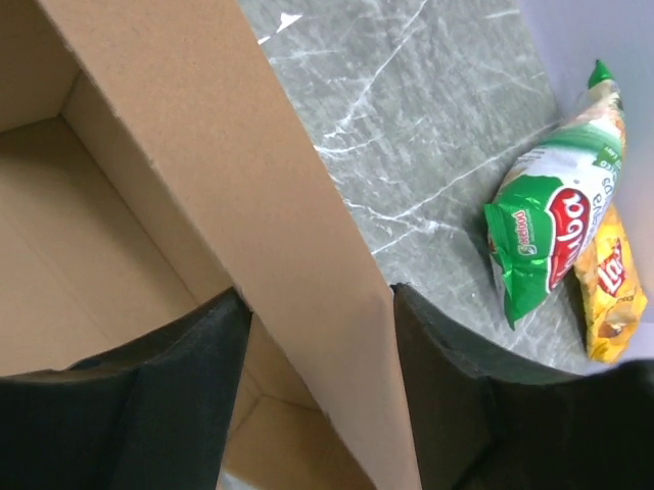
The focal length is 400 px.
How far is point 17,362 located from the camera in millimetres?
239

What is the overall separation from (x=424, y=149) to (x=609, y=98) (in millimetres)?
205

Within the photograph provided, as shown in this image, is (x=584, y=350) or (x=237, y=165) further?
(x=584, y=350)

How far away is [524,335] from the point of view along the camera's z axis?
1.658ft

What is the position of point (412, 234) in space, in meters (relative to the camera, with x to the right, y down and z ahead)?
(0.078, -0.009, 0.402)

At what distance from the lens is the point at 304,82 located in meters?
0.334

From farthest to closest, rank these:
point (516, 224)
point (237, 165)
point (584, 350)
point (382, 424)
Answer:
point (584, 350), point (516, 224), point (382, 424), point (237, 165)

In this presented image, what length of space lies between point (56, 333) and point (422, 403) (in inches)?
9.74

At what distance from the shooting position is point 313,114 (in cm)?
34.0

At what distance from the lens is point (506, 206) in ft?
1.142

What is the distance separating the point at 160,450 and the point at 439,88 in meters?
0.416

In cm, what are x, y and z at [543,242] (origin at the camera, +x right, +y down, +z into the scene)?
(19.4, 0.0, 37.1)

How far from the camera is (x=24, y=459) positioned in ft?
0.155

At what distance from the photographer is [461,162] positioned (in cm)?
43.2

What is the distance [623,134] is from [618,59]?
105 mm

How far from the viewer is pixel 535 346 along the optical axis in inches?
20.42

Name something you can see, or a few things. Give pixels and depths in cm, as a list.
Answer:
- tilted wall [257,185]: 12.6 cm

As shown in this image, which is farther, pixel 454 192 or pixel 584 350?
pixel 584 350
